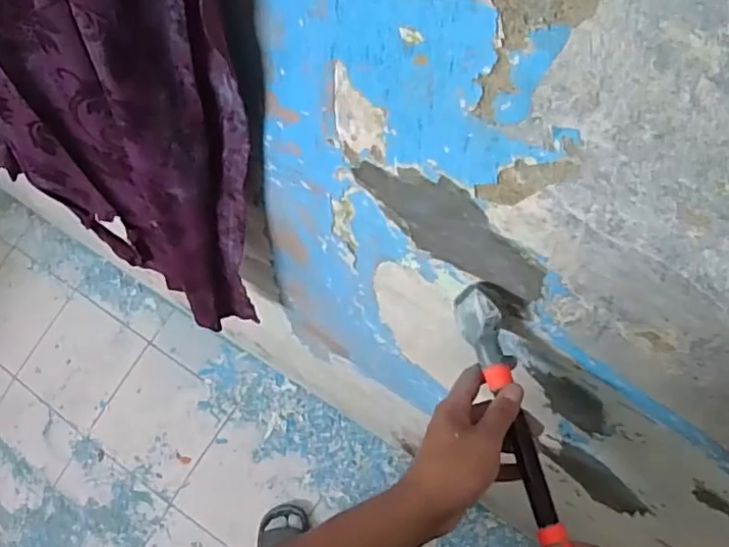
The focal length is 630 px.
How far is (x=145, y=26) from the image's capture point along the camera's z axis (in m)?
0.411

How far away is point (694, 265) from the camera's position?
1.085ft

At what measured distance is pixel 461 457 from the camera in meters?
0.433

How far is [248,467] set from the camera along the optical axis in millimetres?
1452

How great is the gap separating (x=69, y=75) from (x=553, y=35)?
0.381m

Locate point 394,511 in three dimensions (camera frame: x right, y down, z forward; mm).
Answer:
(20, 161, 405)

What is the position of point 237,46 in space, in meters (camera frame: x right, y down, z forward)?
(-0.089, -0.168, 0.428)

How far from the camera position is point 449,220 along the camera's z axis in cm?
46.3

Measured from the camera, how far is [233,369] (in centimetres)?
156.2

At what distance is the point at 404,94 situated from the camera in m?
0.373

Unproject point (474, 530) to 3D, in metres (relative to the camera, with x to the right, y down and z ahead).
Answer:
(0.268, 0.607, 1.396)

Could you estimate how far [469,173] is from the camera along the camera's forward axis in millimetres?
400

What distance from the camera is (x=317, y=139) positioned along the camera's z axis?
47.6 centimetres

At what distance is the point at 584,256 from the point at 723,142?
0.157 m

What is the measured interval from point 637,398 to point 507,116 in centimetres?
30.3
